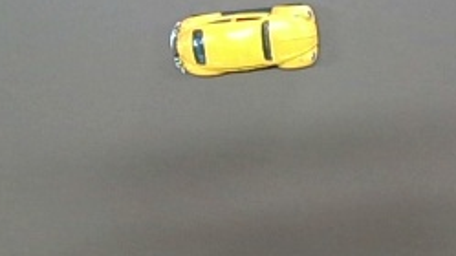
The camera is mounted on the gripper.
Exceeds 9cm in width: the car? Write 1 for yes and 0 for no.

0

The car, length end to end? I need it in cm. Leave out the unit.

10.9

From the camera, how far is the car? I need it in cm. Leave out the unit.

52.0

